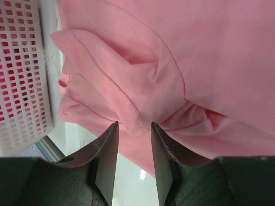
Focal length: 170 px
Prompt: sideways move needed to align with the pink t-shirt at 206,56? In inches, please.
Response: Best guess: 1.9 in right.

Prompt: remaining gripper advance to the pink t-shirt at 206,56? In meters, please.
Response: 0.015 m or so.

